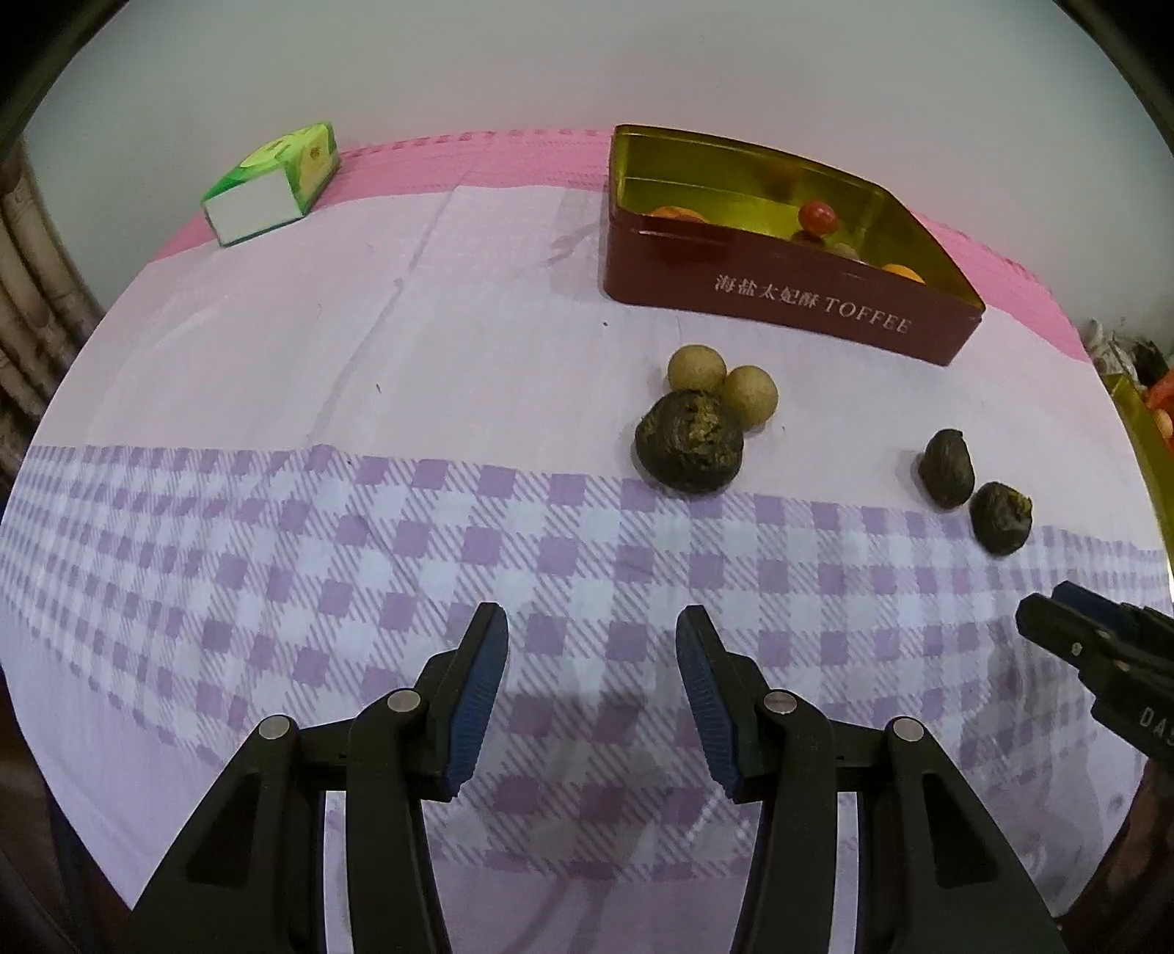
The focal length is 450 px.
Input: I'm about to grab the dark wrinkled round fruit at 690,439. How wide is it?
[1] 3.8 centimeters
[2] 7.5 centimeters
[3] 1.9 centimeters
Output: 1
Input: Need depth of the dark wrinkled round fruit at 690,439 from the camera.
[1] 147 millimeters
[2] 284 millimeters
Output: 1
